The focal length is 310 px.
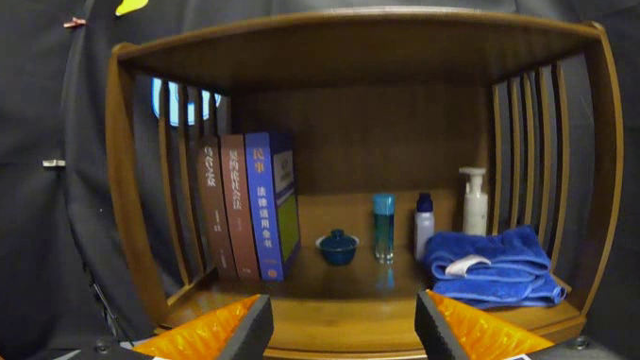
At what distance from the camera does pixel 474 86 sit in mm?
532

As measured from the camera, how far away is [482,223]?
1.575ft

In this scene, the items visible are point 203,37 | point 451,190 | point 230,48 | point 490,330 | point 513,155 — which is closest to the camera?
point 490,330

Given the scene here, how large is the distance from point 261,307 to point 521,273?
1.073 feet

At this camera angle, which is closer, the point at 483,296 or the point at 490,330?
the point at 490,330

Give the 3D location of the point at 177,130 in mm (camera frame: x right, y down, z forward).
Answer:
(-217, -83, 430)

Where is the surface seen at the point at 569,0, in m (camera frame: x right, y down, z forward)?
(0.840, -0.702, 0.602)

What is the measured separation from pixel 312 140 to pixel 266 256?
0.28 m

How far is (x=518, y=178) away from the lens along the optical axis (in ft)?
1.48

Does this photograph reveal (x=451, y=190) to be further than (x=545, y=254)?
Yes

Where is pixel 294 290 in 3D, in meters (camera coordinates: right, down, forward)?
(-0.041, 0.191, 0.438)

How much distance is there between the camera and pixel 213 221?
473 millimetres

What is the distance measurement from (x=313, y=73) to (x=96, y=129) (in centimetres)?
99.7

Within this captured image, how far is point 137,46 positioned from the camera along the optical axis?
0.27 meters

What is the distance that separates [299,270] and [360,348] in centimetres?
23.7

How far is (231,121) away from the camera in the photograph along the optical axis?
60.9cm

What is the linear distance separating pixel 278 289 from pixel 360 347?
0.19 m

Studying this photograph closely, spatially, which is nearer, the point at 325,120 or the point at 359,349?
the point at 359,349

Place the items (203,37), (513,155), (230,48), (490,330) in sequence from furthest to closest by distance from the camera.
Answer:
(513,155), (230,48), (203,37), (490,330)

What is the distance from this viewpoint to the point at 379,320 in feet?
1.11

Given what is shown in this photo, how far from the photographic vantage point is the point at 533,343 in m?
0.07

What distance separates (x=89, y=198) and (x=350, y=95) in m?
1.10

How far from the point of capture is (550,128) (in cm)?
35.3
